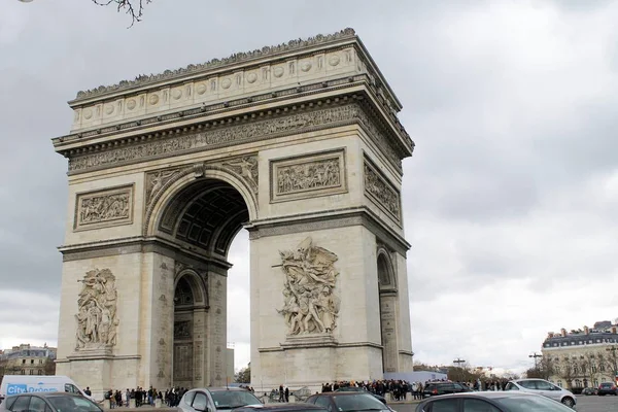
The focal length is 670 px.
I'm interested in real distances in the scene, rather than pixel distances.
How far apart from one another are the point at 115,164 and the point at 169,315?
8.32 meters

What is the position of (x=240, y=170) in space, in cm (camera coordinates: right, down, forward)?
(-325, -169, 3186)

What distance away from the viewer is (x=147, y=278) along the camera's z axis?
106 feet

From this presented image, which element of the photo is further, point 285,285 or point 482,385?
point 482,385

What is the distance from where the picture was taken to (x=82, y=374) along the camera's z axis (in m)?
31.4

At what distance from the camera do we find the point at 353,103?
29953mm

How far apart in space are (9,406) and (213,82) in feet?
74.3

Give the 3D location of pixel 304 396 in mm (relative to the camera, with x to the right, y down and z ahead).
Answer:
(-177, 7263, 25641)

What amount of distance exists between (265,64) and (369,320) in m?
13.4

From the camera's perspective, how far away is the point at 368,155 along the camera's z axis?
101 feet

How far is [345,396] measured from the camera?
489 inches

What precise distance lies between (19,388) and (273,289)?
35.5 feet

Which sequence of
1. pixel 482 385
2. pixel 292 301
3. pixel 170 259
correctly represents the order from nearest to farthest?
pixel 292 301 → pixel 170 259 → pixel 482 385

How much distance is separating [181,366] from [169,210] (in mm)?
8778

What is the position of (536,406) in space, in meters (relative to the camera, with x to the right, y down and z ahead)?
(2.79, 2.46, 8.25)

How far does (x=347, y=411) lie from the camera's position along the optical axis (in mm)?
11930

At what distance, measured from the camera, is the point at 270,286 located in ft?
96.6

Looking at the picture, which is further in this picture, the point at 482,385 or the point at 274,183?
the point at 482,385

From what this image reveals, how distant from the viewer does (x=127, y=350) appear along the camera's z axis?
31.2m

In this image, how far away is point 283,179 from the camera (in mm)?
30625

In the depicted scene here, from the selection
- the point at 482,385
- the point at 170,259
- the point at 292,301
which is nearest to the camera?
the point at 292,301

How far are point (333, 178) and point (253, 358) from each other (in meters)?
8.53
